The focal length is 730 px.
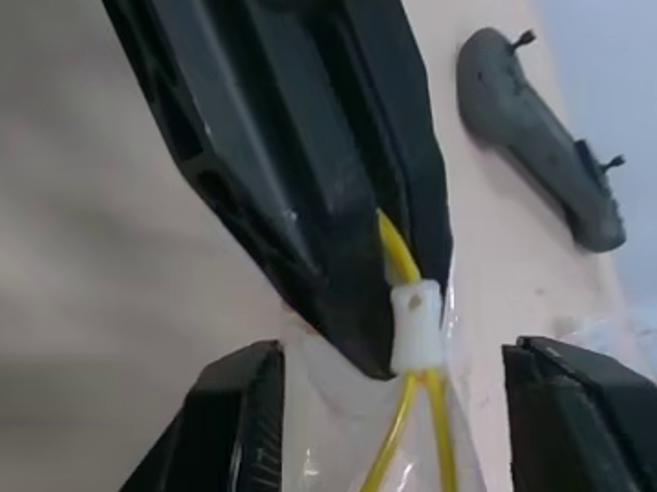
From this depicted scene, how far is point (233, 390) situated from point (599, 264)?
0.601 meters

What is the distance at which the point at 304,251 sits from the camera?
0.096 m

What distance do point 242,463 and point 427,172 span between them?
0.166 ft

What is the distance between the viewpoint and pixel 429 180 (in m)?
0.101

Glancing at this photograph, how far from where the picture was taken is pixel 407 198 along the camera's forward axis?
0.099 metres

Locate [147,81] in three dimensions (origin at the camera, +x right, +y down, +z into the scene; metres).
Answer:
(-0.024, -0.022, 0.095)

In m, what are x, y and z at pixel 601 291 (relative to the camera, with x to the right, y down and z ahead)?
(0.227, 0.038, 0.592)

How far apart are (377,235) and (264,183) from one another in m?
0.018

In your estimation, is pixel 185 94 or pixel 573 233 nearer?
pixel 185 94

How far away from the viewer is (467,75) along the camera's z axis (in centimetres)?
47.1

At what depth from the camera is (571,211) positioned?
22.10 inches

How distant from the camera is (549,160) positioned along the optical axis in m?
0.493

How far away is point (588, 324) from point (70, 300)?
1.443ft

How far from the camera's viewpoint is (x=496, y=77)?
1.497 ft

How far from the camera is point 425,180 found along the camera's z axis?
3.96 inches

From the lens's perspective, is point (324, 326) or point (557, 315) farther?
point (557, 315)

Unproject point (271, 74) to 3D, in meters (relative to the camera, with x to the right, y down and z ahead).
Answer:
(-0.007, -0.021, 0.091)

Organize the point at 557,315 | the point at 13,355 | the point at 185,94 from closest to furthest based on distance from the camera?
the point at 185,94 → the point at 13,355 → the point at 557,315

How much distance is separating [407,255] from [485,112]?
1.225 ft

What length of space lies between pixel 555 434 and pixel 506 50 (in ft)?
1.475

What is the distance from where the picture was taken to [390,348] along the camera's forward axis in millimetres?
105

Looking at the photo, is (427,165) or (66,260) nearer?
(427,165)

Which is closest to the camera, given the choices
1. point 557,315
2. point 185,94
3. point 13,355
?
point 185,94
